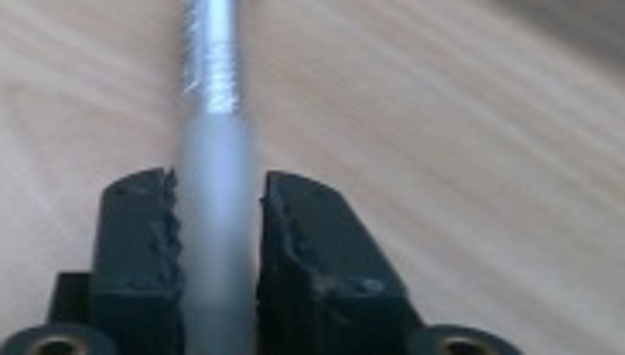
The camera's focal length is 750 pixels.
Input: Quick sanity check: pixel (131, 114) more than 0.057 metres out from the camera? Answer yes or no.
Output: yes
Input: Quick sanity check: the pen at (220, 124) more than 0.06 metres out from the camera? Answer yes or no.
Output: yes
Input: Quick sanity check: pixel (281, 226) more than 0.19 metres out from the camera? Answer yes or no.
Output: no
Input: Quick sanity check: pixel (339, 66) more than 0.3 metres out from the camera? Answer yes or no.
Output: no
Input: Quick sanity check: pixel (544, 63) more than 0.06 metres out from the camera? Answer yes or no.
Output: yes
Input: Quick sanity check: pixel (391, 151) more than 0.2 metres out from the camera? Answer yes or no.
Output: no
